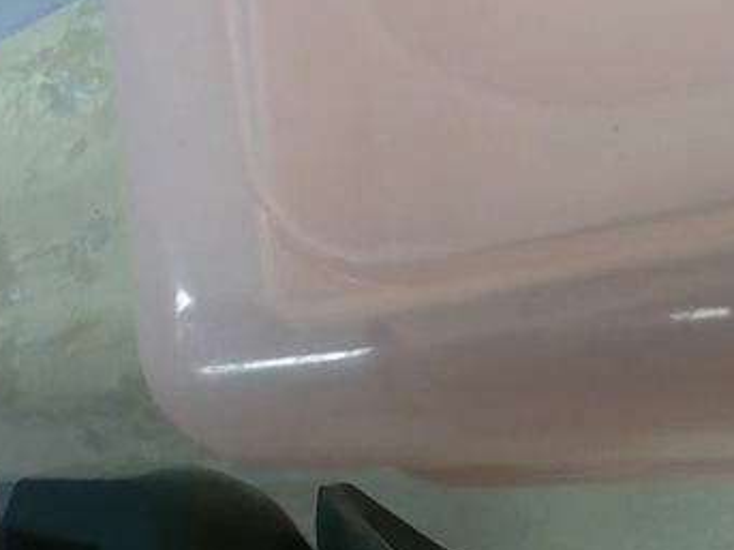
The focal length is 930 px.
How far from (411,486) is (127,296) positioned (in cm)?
14.0

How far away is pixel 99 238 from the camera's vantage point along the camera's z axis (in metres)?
0.39

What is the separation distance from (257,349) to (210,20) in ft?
0.14

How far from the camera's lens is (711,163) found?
234mm

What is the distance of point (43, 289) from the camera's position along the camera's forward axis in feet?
1.30

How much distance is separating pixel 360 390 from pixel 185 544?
1.63 inches

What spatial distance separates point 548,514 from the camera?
30.7 centimetres

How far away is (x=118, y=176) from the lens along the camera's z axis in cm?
38.4

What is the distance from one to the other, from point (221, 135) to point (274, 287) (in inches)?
0.80

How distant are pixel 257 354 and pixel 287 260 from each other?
0.01 m

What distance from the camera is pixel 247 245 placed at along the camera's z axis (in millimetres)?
111

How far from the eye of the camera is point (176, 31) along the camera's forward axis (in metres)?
0.12

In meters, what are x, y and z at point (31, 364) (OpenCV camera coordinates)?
(-0.150, 0.041, 0.397)

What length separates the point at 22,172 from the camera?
40.7 cm

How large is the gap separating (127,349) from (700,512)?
213 millimetres

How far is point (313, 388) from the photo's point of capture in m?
0.11

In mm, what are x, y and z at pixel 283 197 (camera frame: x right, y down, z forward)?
(-10, -9, 110)

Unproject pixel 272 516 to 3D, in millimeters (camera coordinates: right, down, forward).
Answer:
(-14, 36, 140)
